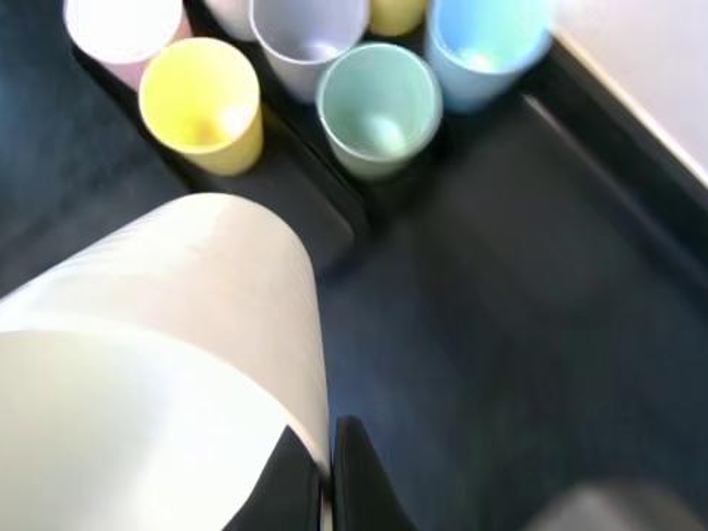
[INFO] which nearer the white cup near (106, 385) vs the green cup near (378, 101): the white cup
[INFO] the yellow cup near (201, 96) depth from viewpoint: 31.7 centimeters
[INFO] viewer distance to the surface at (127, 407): 10.8 centimeters
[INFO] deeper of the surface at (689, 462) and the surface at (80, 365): the surface at (689, 462)
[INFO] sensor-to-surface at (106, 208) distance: 36.7 centimeters
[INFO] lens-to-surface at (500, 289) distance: 36.3 centimeters
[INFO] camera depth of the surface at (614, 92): 32.7 centimeters
